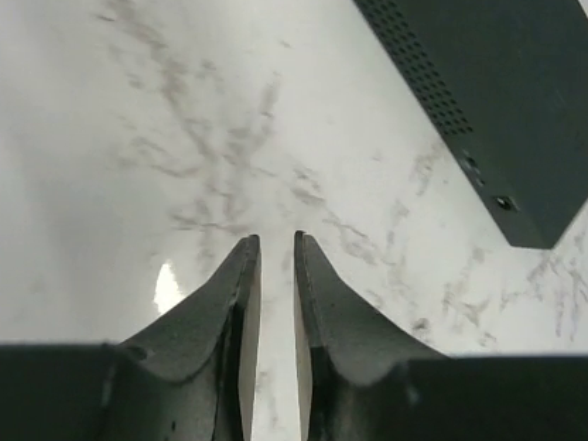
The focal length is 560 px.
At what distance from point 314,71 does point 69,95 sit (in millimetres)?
98

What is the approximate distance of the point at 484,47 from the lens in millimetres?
242

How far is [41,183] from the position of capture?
18.0cm

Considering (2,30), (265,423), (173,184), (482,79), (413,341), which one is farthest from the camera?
(482,79)

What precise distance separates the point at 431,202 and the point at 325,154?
0.06 meters

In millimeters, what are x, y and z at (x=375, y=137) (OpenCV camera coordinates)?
(36, -37, 244)

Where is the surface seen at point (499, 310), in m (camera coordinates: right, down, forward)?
(0.103, 0.045, 0.283)

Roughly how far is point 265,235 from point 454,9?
12.6 centimetres

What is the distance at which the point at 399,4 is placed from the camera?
0.22 m

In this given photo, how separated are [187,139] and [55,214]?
0.174ft

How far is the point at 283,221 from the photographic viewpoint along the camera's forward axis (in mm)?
224

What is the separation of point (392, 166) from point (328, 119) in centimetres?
3.8

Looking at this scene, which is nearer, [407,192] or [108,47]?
[108,47]

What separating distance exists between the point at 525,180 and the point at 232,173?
13.8 cm

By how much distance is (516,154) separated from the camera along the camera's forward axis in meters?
0.25

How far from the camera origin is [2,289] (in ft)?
0.58

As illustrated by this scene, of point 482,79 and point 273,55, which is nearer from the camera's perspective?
point 273,55

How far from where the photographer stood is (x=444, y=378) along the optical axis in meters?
0.03

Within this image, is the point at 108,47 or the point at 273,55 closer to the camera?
the point at 108,47

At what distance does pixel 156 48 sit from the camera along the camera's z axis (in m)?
0.20

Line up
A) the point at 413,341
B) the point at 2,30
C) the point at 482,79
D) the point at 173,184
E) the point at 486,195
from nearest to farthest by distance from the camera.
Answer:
the point at 413,341 → the point at 2,30 → the point at 173,184 → the point at 482,79 → the point at 486,195

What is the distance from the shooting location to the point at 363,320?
9.3cm

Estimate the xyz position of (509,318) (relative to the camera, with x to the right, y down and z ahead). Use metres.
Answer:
(0.109, 0.050, 0.287)
